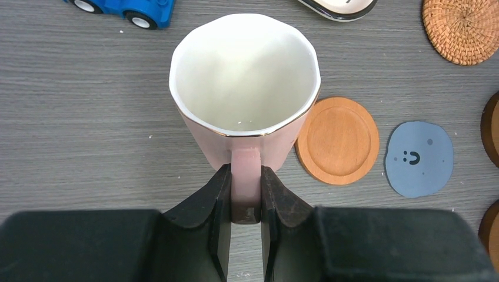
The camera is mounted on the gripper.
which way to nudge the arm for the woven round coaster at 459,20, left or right right
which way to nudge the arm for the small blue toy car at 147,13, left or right left
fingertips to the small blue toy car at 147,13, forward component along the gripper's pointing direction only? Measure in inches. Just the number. 5.4
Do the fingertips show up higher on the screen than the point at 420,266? yes
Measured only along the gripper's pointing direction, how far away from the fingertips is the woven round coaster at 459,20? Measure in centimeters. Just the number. 21.1
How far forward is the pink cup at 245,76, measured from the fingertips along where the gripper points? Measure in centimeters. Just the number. 5.9
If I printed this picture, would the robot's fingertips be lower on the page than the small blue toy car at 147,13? yes
